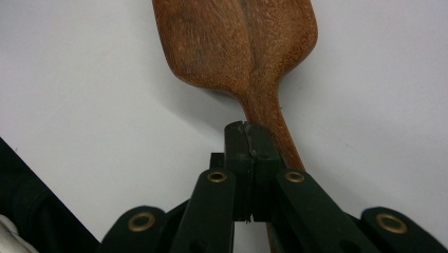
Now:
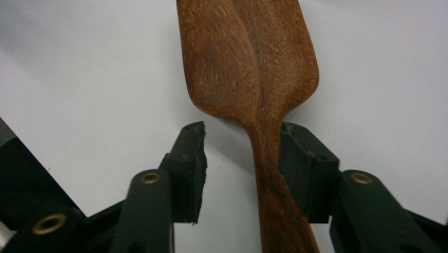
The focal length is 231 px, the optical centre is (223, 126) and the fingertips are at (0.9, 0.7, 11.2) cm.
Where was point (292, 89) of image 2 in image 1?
[288, 46]
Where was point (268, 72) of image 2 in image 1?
[259, 28]
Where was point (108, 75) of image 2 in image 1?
[77, 43]
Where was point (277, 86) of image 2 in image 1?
[270, 45]
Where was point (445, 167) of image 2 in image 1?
out of view
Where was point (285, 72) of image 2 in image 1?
[279, 26]
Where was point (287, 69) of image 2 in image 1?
[281, 23]
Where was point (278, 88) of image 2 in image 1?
[272, 46]
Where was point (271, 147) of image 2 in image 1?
[269, 116]
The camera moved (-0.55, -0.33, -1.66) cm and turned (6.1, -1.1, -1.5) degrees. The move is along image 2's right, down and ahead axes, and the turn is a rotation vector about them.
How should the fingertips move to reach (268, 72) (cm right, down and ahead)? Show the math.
Match in image 1: (259, 28)
Lens distortion: small
With the camera's turn undone = (259, 28) rotated by (-6.1, 1.1, 1.5) degrees = (264, 57)
Shift in y = 57 - 72 = -15 px
Pixels from centre = 57 - 126 = -69 px
Depth = (focal length · move down - pixels from centre · move ahead) / shift = (231 · (-0.33) - (-69) · (-1.66)) / (-15) = (-76.23 - 114.54) / (-15) = -190.77 / (-15) = 12.7 cm
Right of the camera = (x - centre x) · depth / focal length = (268 - 223) · 12.7 / 231 = 2.5 cm
Down from the camera = (y - centre y) · depth / focal length = (72 - 126) · 12.7 / 231 = -3.0 cm
From the fingertips = (right, down, depth) - fingertips = (2.5, -3.0, 12.7) - (0.9, 0.7, 11.2) = (1.6, -3.7, 1.5) cm
Between the fingers? no
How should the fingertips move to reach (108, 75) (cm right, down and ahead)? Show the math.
Match in image 1: (77, 43)
Lens distortion: small
With the camera's turn undone = (77, 43) rotated by (-6.1, 1.1, 1.5) degrees = (89, 67)
Shift in x = 89 - 108 = -19 px
Pixels from centre = 89 - 223 = -134 px
Depth = (focal length · move right - pixels from centre · move ahead) / shift = (231 · (-0.55) - (-134) · (-1.66)) / (-19) = (-127.05 - 222.44) / (-19) = -349.49 / (-19) = 18.4 cm
Right of the camera = (x - centre x) · depth / focal length = (108 - 223) · 18.4 / 231 = -9.2 cm
Down from the camera = (y - centre y) · depth / focal length = (75 - 126) · 18.4 / 231 = -4.1 cm
From the fingertips = (right, down, depth) - fingertips = (-9.2, -4.1, 18.4) - (0.9, 0.7, 11.2) = (-10.1, -4.8, 7.2) cm
Between the fingers? no
